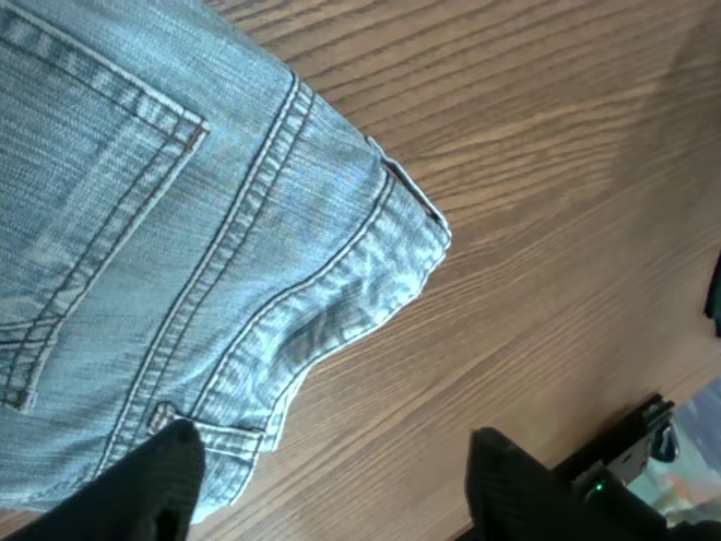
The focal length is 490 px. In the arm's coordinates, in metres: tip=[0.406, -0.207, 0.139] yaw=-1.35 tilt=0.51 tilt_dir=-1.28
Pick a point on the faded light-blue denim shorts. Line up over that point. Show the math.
Faded light-blue denim shorts: pixel (143, 232)
Going straight down, the gripper lands at: (181, 241)
Offset right in the picture ≈ -0.014 m
Offset up in the picture ≈ 0.007 m
Picture right, in the arm's axes = (cos(yaw), sin(yaw)) = (cos(-1.35), sin(-1.35)) = (0.219, -0.976)
Picture up, in the arm's axes = (-sin(yaw), cos(yaw)) = (0.976, 0.219)
Move = offset right * picture right + offset up * picture up = -0.014 * (0.219, -0.976) + 0.007 * (0.976, 0.219) = (0.004, 0.015) m
Target = tip + move = (0.406, -0.207) + (0.004, 0.015) = (0.410, -0.192) m
Distance to move = sqrt(0.004^2 + 0.015^2) = 0.016 m
Lined up to begin with (within 0.02 m)? 0.016 < 0.02, so yes
